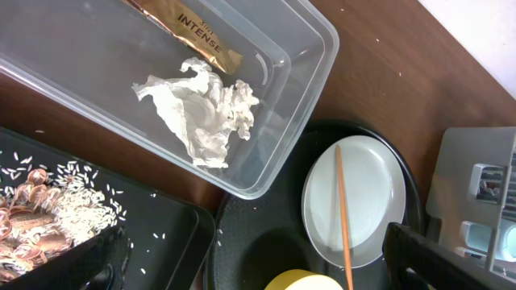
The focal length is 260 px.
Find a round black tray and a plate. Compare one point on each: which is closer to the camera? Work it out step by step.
Round black tray: at (262, 248), depth ≈ 33.0 cm
Plate: at (375, 182), depth ≈ 40.6 cm
Depths: 33.0 < 40.6
Closer: round black tray
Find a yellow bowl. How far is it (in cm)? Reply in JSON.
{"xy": [303, 277], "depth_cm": 30.3}
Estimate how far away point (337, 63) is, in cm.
38.8
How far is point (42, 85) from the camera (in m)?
0.24
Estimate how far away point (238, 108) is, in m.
0.29
